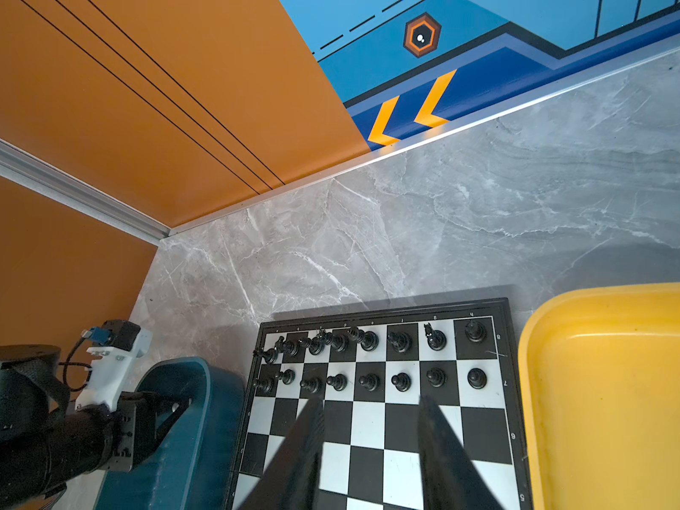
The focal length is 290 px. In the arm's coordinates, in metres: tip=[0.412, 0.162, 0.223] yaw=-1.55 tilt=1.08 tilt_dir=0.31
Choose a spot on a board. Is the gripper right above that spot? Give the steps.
Board: at (371, 471)
Spot straight below the gripper: (474, 420)
Gap right in the picture ≈ -0.097 m
Gap up in the picture ≈ -0.036 m
Picture right, in the arm's axes = (cos(yaw), sin(yaw)) = (cos(-1.55), sin(-1.55)) = (0.021, -1.000)
Picture up, in the arm's axes = (-sin(yaw), cos(yaw)) = (1.000, 0.021)
Move = gap right × picture right + gap up × picture up = -0.097 × (0.021, -1.000) + (-0.036) × (1.000, 0.021) = (-0.038, 0.096) m
Goal = tip + move = (0.412, 0.162) + (-0.038, 0.096) = (0.374, 0.258) m
Length of the move = √((-0.038)² + 0.096²) = 0.103 m
Lined up (within 0.02 m)? 0.103 ≥ 0.02, so no
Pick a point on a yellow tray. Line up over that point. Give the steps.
Yellow tray: at (655, 367)
Spot straight below the gripper: (474, 420)
Gap right in the picture ≈ 0.133 m
Gap up in the picture ≈ 0.030 m
Picture right, in the arm's axes = (cos(yaw), sin(yaw)) = (cos(-1.55), sin(-1.55)) = (0.021, -1.000)
Picture up, in the arm's axes = (-sin(yaw), cos(yaw)) = (1.000, 0.021)
Move = gap right × picture right + gap up × picture up = 0.133 × (0.021, -1.000) + 0.030 × (1.000, 0.021) = (0.033, -0.132) m
Goal = tip + move = (0.412, 0.162) + (0.033, -0.132) = (0.445, 0.030) m
Length of the move = √(0.033² + (-0.132)²) = 0.136 m
Already lined up (within 0.02 m)? 0.136 ≥ 0.02, so no
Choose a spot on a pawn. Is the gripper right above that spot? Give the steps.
Pawn: at (337, 381)
Spot straight below the gripper: (474, 420)
Gap right in the picture ≈ -0.130 m
Gap up in the picture ≈ 0.036 m
Picture right, in the arm's axes = (cos(yaw), sin(yaw)) = (cos(-1.55), sin(-1.55)) = (0.021, -1.000)
Picture up, in the arm's axes = (-sin(yaw), cos(yaw)) = (1.000, 0.021)
Move = gap right × picture right + gap up × picture up = -0.130 × (0.021, -1.000) + 0.036 × (1.000, 0.021) = (0.033, 0.131) m
Goal = tip + move = (0.412, 0.162) + (0.033, 0.131) = (0.445, 0.293) m
Length of the move = √(0.033² + 0.131²) = 0.135 m
Lined up (within 0.02 m)? 0.135 ≥ 0.02, so no
